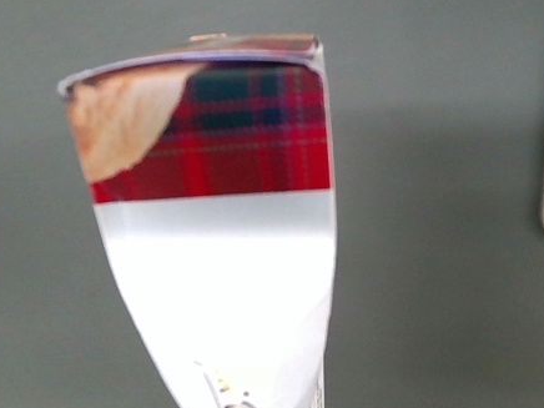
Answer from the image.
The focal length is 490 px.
Question: Camera-to-point x=20, y=41 range? Roughly is fine.
Answer: ~43 cm

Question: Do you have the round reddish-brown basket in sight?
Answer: No

Question: At which pixel can you see the box, and how far away, in cm?
Answer: x=231, y=241, 9 cm

